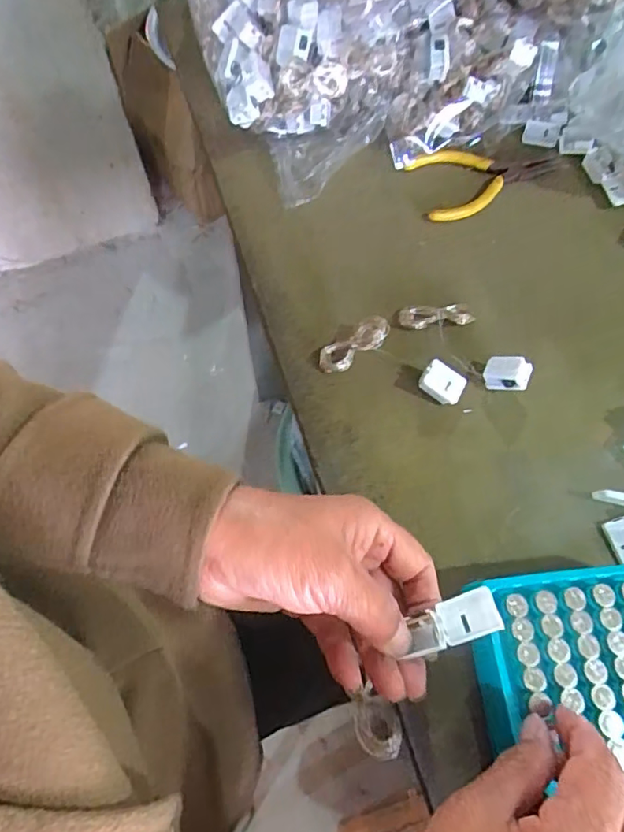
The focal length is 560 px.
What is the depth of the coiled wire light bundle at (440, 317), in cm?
38.6
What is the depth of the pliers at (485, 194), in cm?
43.4
